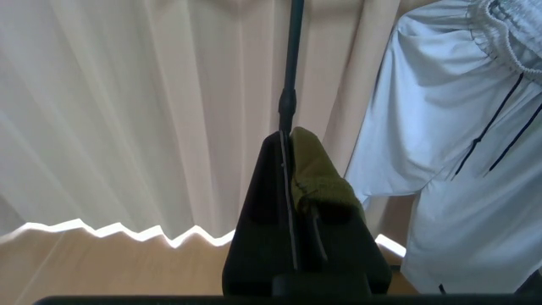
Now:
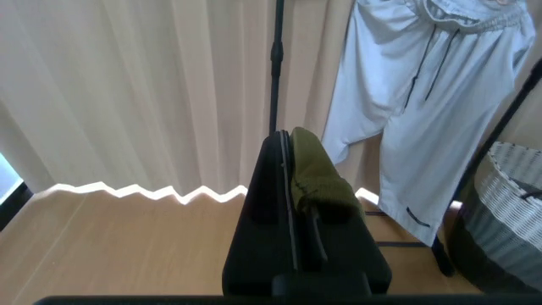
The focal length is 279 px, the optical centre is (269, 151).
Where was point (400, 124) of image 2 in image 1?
[445, 191]
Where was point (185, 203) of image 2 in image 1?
[175, 246]
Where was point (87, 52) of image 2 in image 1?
[44, 84]
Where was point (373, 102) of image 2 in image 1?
[410, 159]
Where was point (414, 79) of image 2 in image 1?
[475, 141]
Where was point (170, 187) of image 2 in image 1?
[158, 227]
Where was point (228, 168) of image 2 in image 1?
[224, 211]
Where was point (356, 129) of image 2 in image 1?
[381, 182]
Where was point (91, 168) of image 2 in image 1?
[65, 205]
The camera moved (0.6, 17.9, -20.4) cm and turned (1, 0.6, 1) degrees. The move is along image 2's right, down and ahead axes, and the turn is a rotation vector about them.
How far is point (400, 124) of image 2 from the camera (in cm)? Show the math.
In image 1: (445, 191)
Lens distortion: small
Corrected for the turn = (445, 191) rotated by (-1, -0.6, -1) degrees = (442, 193)
Parallax in y = 193 - 124 = 69 px
Pixels from centre = 193 - 151 = 42 px
Depth = (focal length * move down - pixels from centre * move ahead) / parallax = (279 * 17.9 - 42 * (-20.4)) / 69 = (4994.1 - (-856.8)) / 69 = 5850.9 / 69 = 84.8 cm
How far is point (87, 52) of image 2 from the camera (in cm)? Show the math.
In image 1: (44, 84)
Lens distortion: small
Corrected for the turn = (44, 84) rotated by (-1, -0.6, -1) degrees = (39, 93)
Parallax in x = 39 - 87 = -48 px
Pixels from centre = 39 - 269 = -230 px
Depth = (focal length * move right - pixels from centre * move ahead) / parallax = (279 * 0.6 - (-230) * (-20.4)) / (-48) = (167.4 - 4692) / (-48) = -4524.6 / (-48) = 94.3 cm
